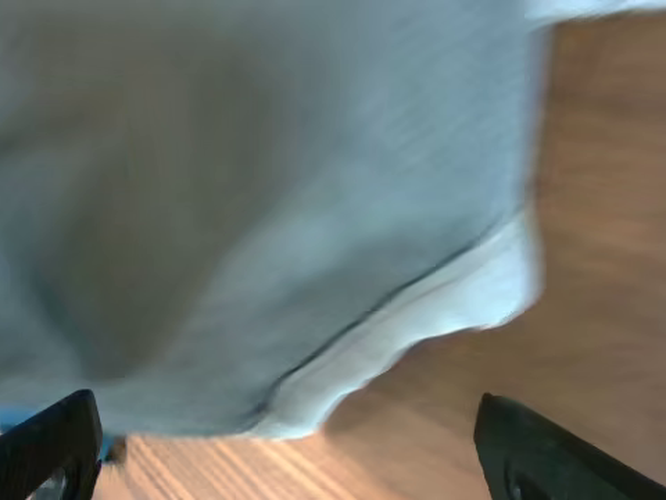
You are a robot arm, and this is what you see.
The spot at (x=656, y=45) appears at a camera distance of 0.15 m.
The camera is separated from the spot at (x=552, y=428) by 0.08 m.
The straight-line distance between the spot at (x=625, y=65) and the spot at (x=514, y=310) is 0.09 m.
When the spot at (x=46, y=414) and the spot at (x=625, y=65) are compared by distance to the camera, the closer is the spot at (x=46, y=414).
